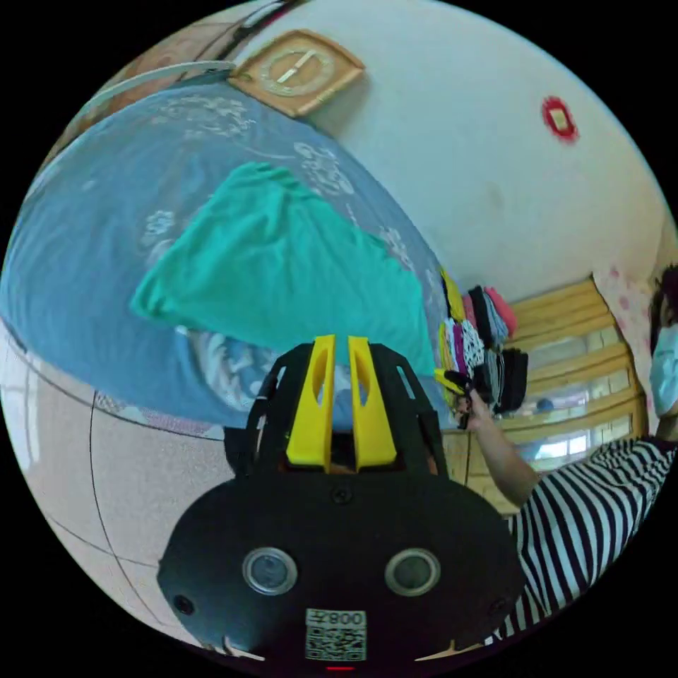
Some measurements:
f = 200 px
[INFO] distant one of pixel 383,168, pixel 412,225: Pixel 412,225.
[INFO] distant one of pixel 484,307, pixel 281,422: Pixel 484,307.
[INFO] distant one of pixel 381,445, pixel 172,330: Pixel 172,330.
